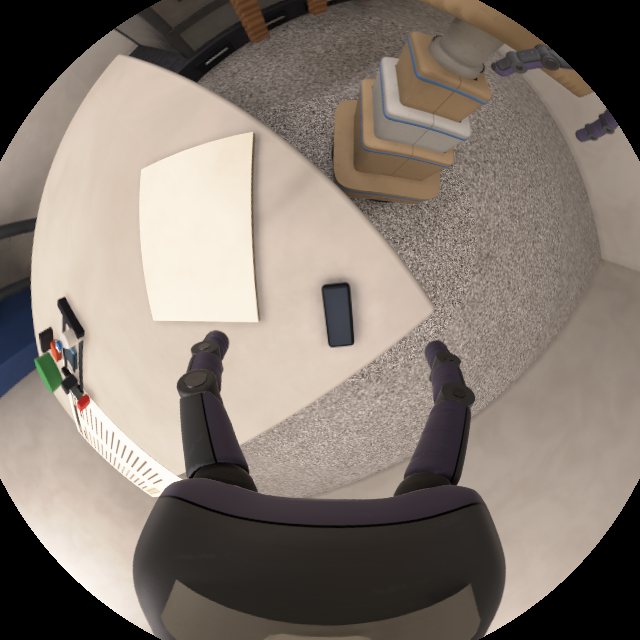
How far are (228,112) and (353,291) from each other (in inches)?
17.43

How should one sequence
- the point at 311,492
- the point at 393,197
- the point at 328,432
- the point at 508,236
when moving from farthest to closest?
the point at 311,492 → the point at 328,432 → the point at 508,236 → the point at 393,197

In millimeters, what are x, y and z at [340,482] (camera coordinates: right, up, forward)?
(232, -1841, 1948)

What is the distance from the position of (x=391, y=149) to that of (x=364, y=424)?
1.726 meters

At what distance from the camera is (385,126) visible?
406 mm

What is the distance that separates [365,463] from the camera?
177.6cm

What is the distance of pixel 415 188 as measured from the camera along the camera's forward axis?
776mm

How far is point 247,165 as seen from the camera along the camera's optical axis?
28.8 cm

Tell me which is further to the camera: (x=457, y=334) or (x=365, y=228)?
(x=457, y=334)

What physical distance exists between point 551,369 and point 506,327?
2.562 ft

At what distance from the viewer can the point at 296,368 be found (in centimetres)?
44.1

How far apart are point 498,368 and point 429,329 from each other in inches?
34.80

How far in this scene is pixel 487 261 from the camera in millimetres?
1047

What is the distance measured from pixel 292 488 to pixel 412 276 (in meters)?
2.780

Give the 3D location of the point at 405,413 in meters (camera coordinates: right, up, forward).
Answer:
(0.675, -0.739, 1.498)

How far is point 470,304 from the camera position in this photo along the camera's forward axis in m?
1.158

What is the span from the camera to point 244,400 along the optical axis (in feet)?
1.592

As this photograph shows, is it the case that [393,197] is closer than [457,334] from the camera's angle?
Yes

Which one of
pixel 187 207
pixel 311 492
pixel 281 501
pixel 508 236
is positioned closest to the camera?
pixel 281 501

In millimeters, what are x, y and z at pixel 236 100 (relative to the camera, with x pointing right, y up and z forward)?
(-506, 1330, 739)

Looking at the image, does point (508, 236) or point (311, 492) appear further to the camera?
point (311, 492)

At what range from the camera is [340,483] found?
6.425 feet

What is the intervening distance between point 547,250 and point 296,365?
2.028 meters
